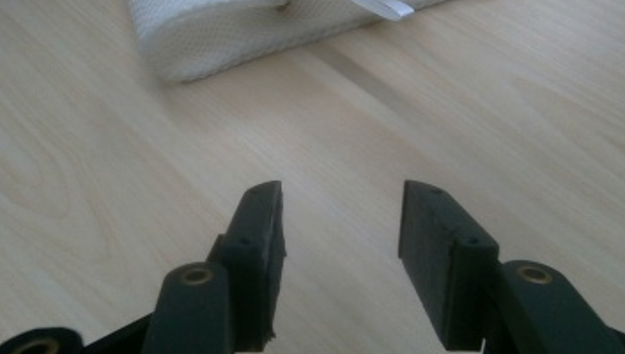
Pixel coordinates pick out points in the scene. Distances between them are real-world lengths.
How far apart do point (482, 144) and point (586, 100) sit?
58 millimetres

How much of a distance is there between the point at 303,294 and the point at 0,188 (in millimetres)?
152

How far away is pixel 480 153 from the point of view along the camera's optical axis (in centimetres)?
17.2

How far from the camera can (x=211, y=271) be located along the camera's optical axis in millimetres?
68

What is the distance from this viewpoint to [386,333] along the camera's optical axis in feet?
0.470

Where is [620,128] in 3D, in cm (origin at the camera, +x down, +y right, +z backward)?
(-2.2, 13.9, -17.5)

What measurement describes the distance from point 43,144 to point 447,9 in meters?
0.218

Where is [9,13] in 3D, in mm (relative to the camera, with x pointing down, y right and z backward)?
(-97, -179, -226)

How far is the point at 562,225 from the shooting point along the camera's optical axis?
0.519 ft

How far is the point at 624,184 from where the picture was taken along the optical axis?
16.5cm

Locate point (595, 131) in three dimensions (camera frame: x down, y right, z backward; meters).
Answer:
(-0.020, 0.128, -0.175)

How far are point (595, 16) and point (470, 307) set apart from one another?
20.3 cm

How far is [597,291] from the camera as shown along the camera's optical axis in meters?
0.148

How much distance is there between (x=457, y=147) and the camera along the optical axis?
0.571 feet

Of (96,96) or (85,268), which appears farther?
(96,96)

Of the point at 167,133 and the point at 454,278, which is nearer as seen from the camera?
the point at 454,278

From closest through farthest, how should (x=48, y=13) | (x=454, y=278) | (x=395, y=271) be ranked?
(x=454, y=278) → (x=395, y=271) → (x=48, y=13)

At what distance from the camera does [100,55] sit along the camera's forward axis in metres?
0.210

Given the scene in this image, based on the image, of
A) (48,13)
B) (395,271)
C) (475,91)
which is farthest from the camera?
(48,13)

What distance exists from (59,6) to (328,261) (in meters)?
0.220

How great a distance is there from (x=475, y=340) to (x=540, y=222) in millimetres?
106

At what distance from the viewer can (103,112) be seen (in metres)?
0.194

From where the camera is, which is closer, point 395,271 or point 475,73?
point 395,271
